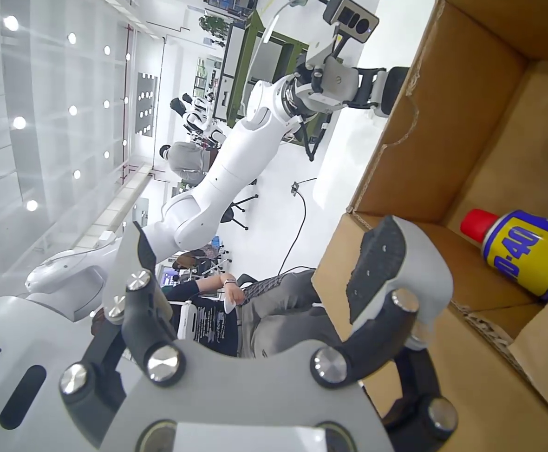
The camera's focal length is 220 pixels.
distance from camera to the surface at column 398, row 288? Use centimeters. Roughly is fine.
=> 7
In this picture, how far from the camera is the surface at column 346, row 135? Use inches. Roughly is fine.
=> 22
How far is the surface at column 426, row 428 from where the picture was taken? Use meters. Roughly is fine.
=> 0.06
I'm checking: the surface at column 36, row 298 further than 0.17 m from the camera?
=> Yes.
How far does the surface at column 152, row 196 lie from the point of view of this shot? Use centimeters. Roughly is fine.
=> 582
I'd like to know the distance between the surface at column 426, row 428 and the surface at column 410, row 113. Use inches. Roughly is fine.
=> 11
